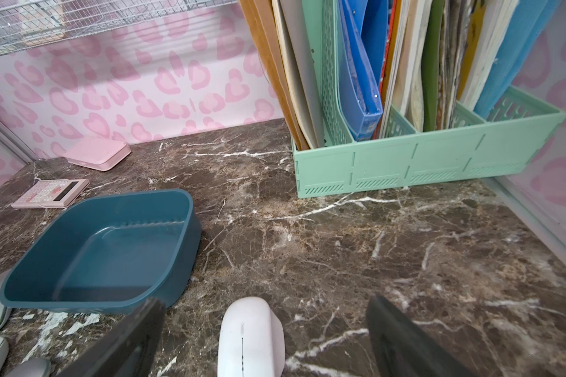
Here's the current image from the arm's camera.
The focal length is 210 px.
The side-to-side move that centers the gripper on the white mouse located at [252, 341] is 1.0 cm left.
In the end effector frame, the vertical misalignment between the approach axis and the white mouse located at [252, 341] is 13.2 cm down.
